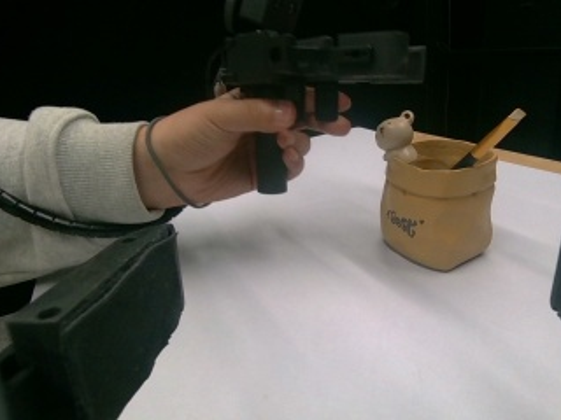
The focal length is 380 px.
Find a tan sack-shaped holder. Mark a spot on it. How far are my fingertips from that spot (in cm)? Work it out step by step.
Where the fingertips would meet: at (360, 231), depth ≈ 11.2 cm
Tan sack-shaped holder: at (435, 202), depth ≈ 25.2 cm
Ahead = object depth - fingertip depth = 25.2 - 11.2 = 14.0 cm
Right of the fingertips ≈ 6.0 cm
Down from the fingertips ≈ -1.1 cm
Straight-line distance = √(ahead² + right² + down²) = √(14.0² + 6.0² + (-1.1)²) = 15.3 cm
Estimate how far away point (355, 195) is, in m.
0.416
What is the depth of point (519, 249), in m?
0.289
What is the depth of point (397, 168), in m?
0.265
